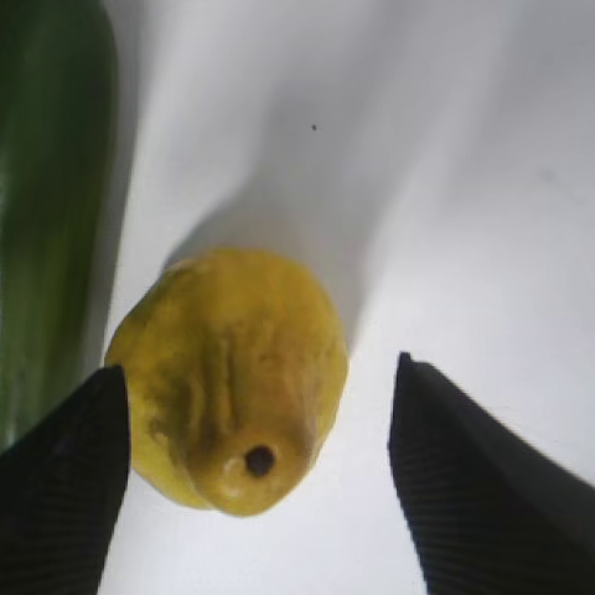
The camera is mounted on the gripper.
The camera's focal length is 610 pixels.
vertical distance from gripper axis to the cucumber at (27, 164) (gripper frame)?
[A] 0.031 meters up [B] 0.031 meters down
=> A
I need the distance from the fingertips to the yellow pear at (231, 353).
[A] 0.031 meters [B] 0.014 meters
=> A
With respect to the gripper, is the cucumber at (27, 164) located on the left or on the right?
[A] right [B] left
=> B
